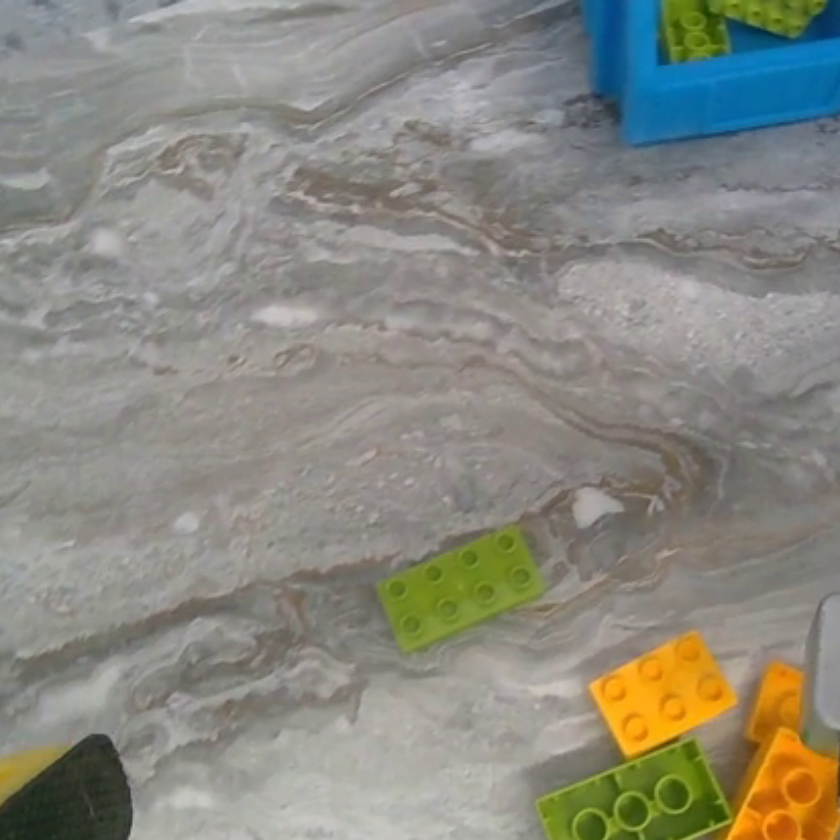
How far forward along the tool axis does the orange block at pixel (661, 694) sit relative to the gripper's fingertips? Reply in plain English.
Answer:
The orange block at pixel (661, 694) lies ahead of the gripper tips, along the gripper axis, by 0.169m.
can u tell if the orange block at pixel (661, 694) is left or right of gripper
Reply in plain English.
Answer:
Relative to the gripper, the orange block at pixel (661, 694) is on the right.
